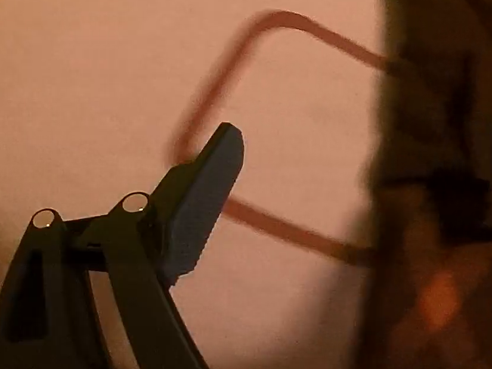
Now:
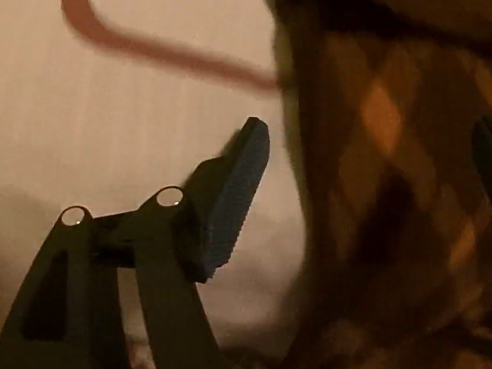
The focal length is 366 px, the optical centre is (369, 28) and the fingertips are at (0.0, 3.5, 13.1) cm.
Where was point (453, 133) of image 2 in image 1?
out of view
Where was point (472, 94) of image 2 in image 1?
out of view
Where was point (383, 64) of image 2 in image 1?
[457, 254]
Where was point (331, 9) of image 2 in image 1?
[424, 198]
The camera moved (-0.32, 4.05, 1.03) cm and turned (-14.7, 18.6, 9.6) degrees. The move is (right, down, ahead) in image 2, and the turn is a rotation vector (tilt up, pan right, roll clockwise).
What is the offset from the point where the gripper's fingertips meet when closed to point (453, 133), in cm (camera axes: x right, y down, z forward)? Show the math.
Match in image 1: out of view, so can't triangulate
Estimated depth ~ 14.8 cm
Right of the camera ~ 3.6 cm
Down from the camera ~ 4.4 cm
From the fingertips = (right, down, depth) - fingertips = (3.6, 4.4, 14.8) - (0.0, 3.5, 13.1) = (3.6, 0.9, 1.7) cm
Between the fingers? maybe
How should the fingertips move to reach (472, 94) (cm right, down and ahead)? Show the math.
Match in image 1: out of view, so can't triangulate
Estimated depth ~ 16.5 cm
Right of the camera ~ 4.8 cm
Down from the camera ~ 3.1 cm
From the fingertips = (right, down, depth) - fingertips = (4.8, 3.1, 16.5) - (0.0, 3.5, 13.1) = (4.8, -0.4, 3.4) cm
Between the fingers? no
